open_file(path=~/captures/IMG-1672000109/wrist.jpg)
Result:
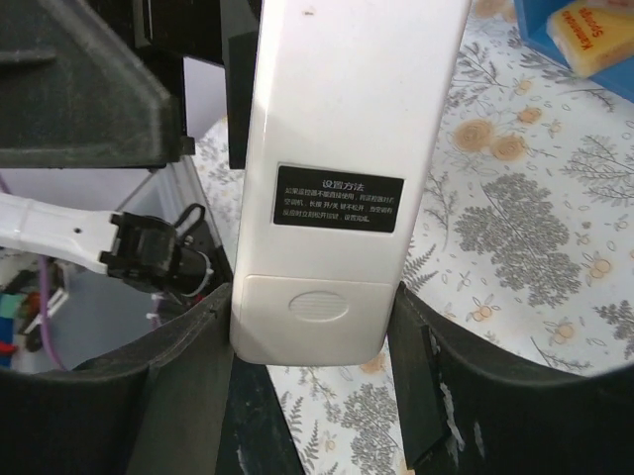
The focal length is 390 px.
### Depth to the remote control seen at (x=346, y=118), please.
10.4 centimetres

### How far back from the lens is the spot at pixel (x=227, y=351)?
12.2 centimetres

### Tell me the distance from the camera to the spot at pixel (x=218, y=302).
11.9 centimetres

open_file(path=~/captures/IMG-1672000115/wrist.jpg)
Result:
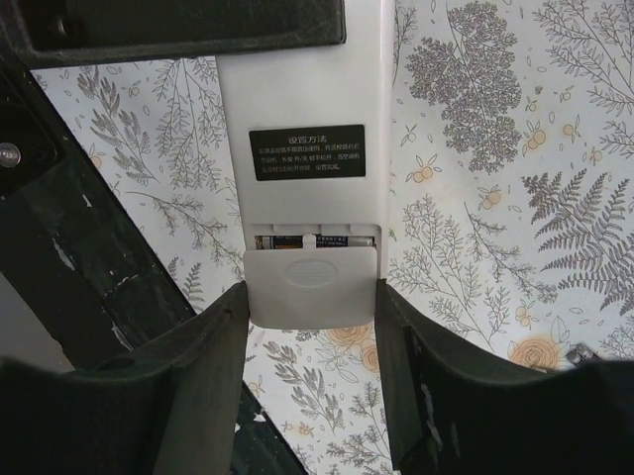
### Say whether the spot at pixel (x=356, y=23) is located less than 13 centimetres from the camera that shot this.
Yes

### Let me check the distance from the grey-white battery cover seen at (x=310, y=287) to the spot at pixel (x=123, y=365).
8.3 centimetres

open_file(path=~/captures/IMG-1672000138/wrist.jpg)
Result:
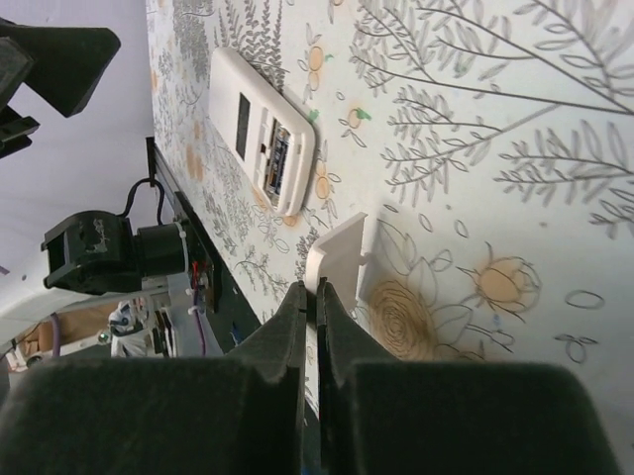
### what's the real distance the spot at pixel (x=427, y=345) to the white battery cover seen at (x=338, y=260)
4.6 centimetres

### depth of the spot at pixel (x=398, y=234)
15.0 centimetres

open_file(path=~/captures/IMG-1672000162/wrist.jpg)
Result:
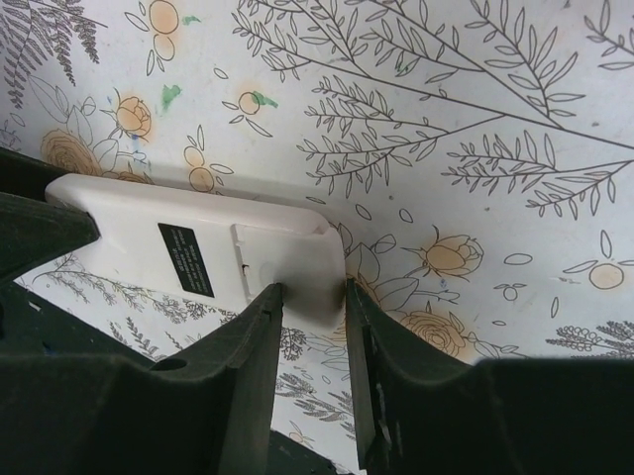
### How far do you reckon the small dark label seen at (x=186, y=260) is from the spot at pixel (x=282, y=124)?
6.8 centimetres

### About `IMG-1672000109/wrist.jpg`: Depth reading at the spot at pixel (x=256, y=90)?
10.1 centimetres

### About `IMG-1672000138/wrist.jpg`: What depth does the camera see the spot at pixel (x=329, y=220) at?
19.3 centimetres

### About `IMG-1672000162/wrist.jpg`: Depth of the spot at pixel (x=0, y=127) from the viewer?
19.9 centimetres

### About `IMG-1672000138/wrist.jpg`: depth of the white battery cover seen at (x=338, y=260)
14.5 centimetres

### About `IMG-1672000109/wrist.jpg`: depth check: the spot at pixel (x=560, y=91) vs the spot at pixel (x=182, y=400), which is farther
The spot at pixel (x=560, y=91)

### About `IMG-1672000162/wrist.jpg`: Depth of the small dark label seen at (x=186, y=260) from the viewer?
16.0 centimetres

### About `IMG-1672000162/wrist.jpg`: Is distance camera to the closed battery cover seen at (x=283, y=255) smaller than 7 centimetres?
No

